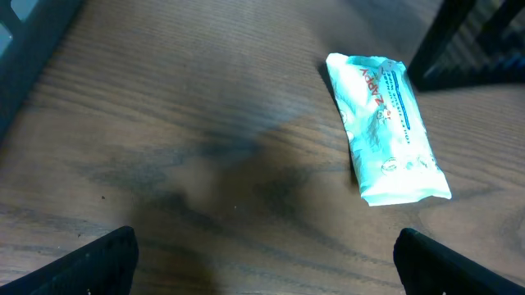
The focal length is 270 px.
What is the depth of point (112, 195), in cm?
16.5
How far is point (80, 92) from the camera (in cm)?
18.0
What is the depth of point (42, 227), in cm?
15.1
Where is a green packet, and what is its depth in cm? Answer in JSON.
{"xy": [398, 171], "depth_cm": 18.1}
